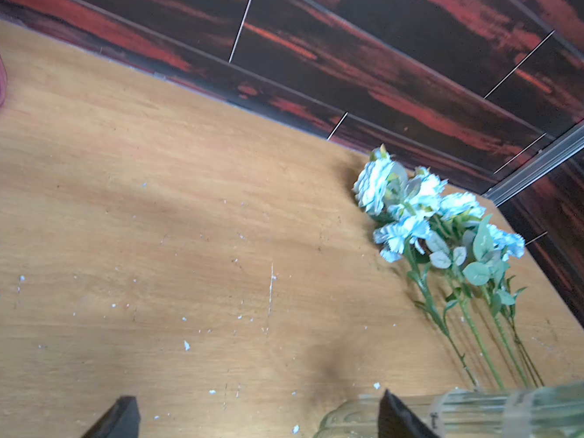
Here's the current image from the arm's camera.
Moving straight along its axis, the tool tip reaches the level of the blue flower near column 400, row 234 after 282 mm.
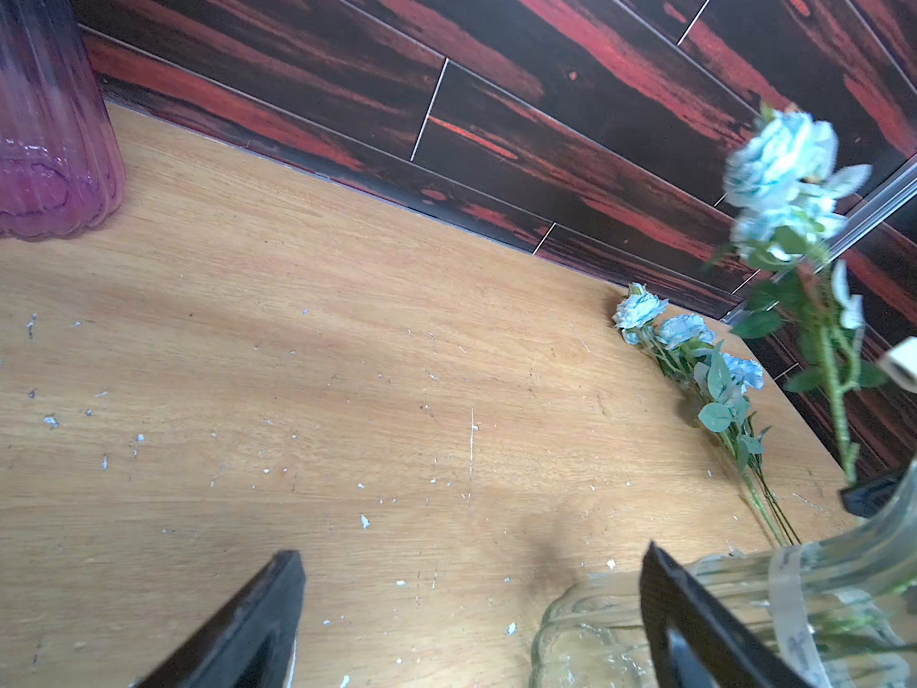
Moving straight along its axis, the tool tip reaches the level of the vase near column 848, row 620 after 9 mm.
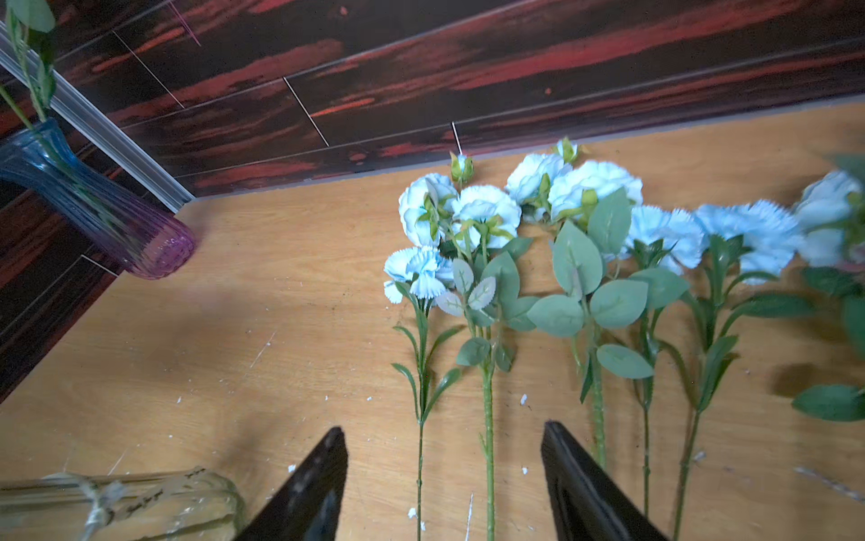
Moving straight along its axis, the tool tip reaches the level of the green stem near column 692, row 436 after 68 mm.
